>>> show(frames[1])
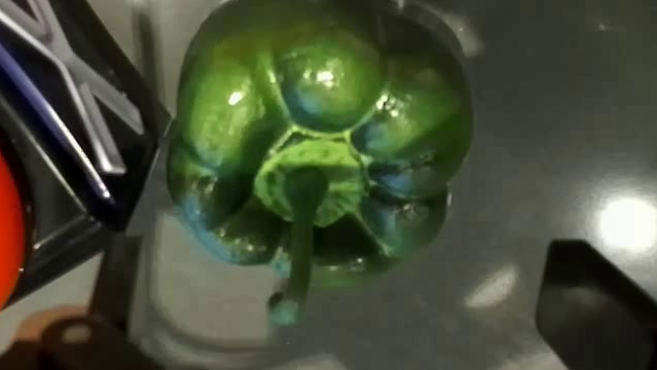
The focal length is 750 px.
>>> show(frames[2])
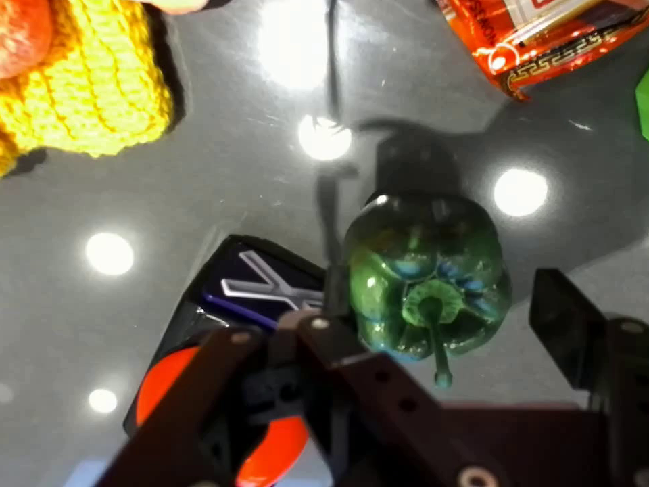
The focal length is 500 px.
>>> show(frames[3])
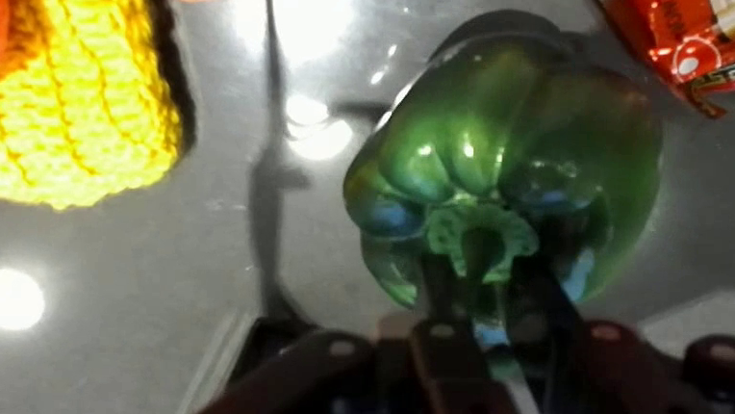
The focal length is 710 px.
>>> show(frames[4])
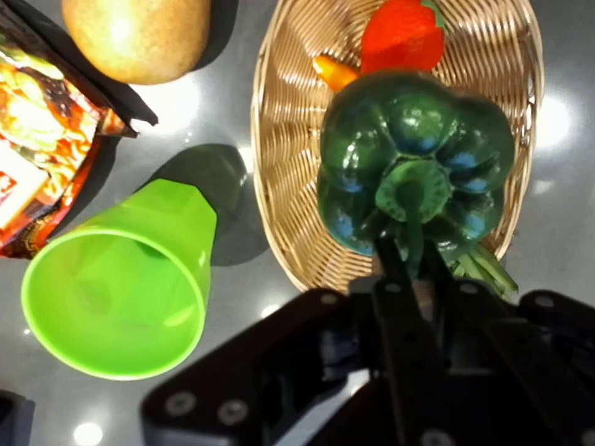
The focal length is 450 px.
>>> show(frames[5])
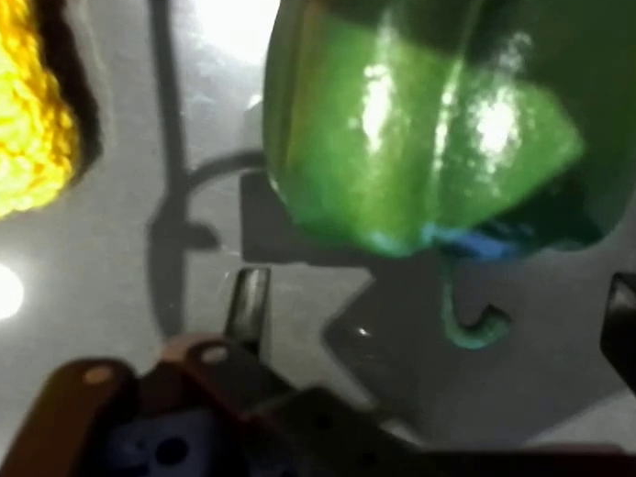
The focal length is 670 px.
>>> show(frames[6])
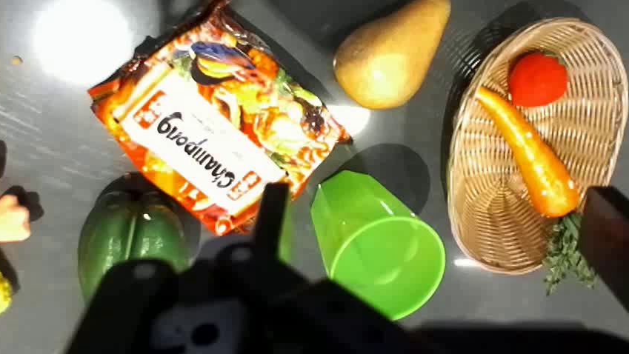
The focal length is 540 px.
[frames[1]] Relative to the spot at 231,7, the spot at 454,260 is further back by 9.1 centimetres.
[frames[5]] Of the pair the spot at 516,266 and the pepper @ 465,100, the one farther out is the spot at 516,266.
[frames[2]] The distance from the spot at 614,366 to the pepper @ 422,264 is 12.7 centimetres.
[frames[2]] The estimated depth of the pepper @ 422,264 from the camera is 22.1 centimetres.
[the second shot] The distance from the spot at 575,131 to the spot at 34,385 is 41.3 centimetres.
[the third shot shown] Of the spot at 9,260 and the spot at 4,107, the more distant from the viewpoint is the spot at 9,260.
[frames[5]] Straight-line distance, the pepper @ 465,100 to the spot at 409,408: 14.8 centimetres.
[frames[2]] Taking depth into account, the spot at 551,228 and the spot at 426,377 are 13.3 centimetres apart.
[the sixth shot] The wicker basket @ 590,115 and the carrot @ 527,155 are 7.2 centimetres apart.
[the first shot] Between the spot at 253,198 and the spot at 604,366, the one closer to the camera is the spot at 604,366.
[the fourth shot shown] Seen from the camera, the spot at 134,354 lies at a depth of 25.5 centimetres.
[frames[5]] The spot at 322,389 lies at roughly 10.0 centimetres from the camera.
